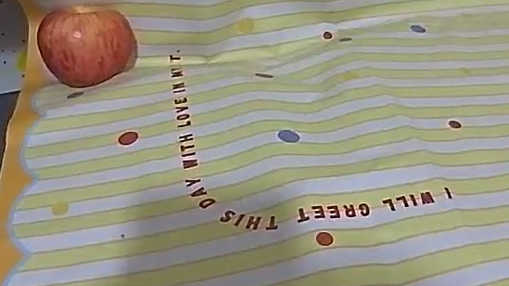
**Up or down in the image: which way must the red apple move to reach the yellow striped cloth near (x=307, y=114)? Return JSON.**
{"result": "down"}

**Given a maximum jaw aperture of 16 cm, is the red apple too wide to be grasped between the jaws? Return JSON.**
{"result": false}

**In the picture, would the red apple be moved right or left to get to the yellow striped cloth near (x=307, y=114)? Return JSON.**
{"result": "right"}

